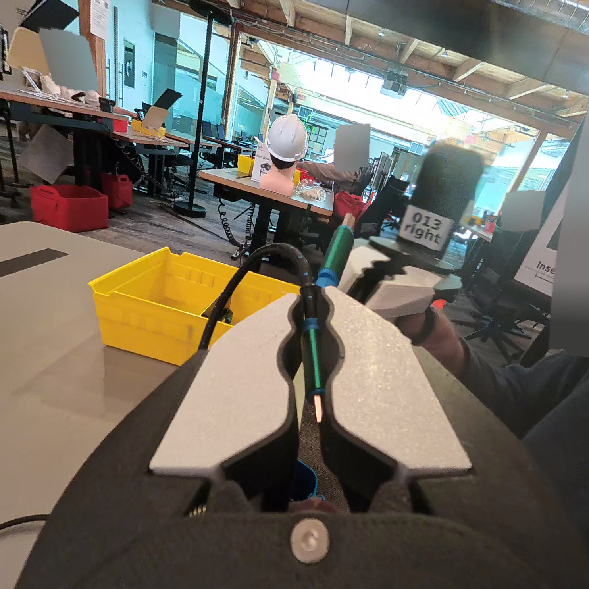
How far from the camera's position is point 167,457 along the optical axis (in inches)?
2.52

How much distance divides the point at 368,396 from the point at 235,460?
3.4 cm

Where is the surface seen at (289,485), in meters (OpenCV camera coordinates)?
(-0.004, 0.202, 0.321)

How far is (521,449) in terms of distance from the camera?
6.2cm

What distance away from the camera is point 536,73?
353.2cm

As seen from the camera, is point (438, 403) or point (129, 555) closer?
point (129, 555)

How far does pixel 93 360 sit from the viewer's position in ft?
1.52

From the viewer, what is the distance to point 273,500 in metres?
0.30

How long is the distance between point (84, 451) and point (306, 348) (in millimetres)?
349

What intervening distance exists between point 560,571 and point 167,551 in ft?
0.20

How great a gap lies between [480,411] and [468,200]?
0.720 feet

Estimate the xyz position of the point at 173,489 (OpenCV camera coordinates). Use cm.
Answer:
(-2.2, 3.7, 5.8)

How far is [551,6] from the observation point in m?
2.89

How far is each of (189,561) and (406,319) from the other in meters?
0.21

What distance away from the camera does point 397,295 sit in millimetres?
174

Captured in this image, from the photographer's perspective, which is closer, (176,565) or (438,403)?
(176,565)

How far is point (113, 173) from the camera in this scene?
3.63 metres

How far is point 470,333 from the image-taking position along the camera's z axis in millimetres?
2786

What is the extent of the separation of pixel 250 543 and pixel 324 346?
0.06 meters

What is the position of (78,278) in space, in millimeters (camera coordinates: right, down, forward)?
(-419, -26, 658)
